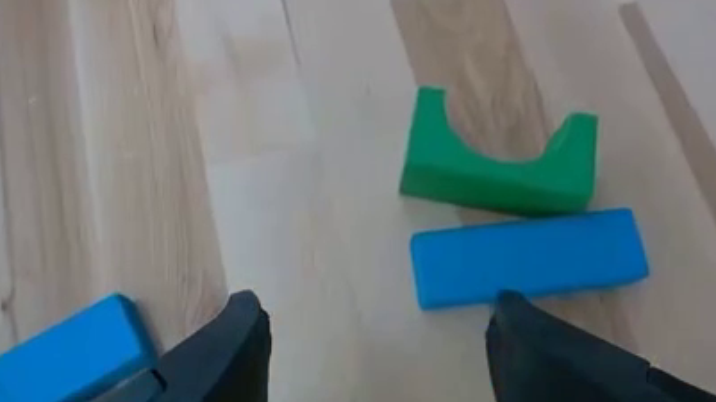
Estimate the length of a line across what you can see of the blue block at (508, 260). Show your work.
Physical size ≈ 7.6 cm
Endpoints: (415, 272), (642, 245)
Size in pixels = √((642 - 415)² + (272 - 245)²) = 229 px
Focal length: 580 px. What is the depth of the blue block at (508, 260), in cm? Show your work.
Depth = focal length × physical size / size in pixels = 580 × 7.6 / 229 = 19.2 cm
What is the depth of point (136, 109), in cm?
22.7
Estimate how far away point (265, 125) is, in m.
0.22
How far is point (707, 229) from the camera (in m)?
0.21
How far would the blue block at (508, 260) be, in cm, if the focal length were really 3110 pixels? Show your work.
Depth = focal length × physical size / size in pixels = 3110 × 7.6 / 229 = 103.2 cm
